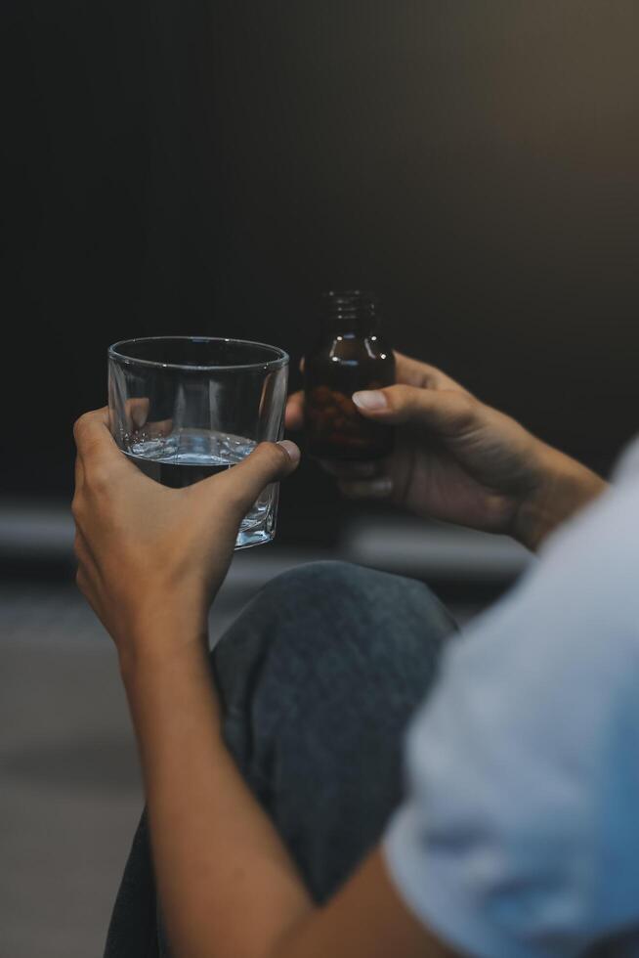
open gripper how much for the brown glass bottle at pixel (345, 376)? around 4.7 cm
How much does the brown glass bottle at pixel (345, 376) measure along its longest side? around 8.8 cm
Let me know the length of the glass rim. around 8.3 cm
